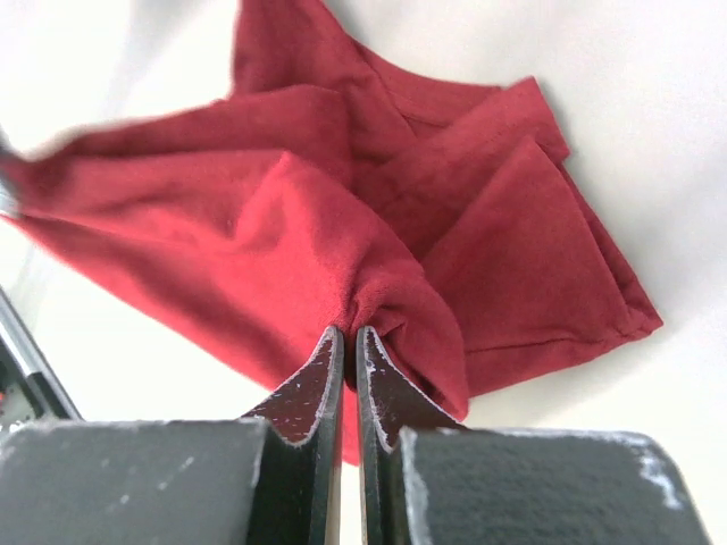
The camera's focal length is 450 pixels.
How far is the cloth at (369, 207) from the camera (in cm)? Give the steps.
Real size ≈ 22.7 cm
Opposite edges: (158, 318), (550, 113)
Size in the image = √((550 - 158)² + (318 - 113)²) = 442 px
Depth = focal length × real size / size in the image = 450 × 22.7 / 442 = 23.1 cm
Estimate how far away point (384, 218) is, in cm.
26.9
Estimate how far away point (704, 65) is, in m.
0.205
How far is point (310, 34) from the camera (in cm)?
28.3
